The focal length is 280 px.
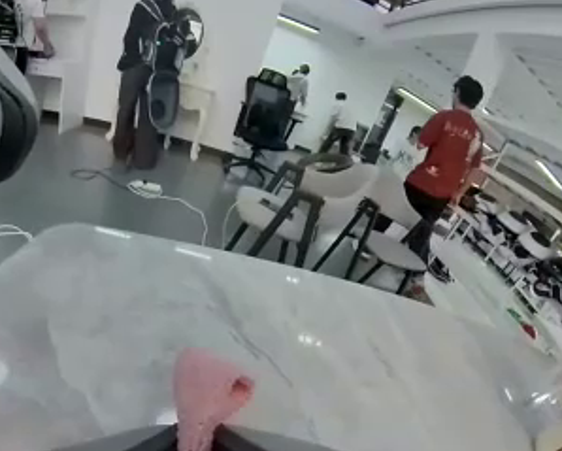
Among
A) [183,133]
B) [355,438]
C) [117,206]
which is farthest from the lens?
[183,133]

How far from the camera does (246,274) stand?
11.45 inches

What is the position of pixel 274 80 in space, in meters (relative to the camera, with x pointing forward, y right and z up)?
(3.113, -0.018, 1.594)

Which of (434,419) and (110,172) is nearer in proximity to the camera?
(434,419)

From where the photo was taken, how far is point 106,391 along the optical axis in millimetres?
125

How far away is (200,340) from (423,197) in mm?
2138

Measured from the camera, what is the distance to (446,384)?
11.02 inches

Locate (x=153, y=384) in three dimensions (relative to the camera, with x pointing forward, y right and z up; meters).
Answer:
(0.145, -0.075, -0.097)

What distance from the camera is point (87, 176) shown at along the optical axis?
186.7 cm

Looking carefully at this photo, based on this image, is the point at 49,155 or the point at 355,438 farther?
the point at 49,155

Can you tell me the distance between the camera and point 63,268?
0.188 metres

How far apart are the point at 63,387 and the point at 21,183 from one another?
2.136 m

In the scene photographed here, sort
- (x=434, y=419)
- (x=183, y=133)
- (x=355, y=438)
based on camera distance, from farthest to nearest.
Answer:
(x=183, y=133) → (x=434, y=419) → (x=355, y=438)

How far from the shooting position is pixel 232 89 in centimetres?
307.8

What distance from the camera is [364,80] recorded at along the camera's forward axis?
15.703 ft

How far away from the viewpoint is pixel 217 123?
3.175 metres

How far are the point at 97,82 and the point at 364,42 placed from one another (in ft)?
13.218

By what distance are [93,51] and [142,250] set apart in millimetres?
3543

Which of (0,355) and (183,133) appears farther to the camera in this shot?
(183,133)

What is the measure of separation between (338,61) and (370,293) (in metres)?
5.139

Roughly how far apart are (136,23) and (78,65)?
46.11 inches

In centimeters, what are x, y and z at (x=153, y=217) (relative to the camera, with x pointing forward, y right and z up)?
(173.4, -81.4, 7.0)

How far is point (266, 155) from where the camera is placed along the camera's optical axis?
131.20 inches
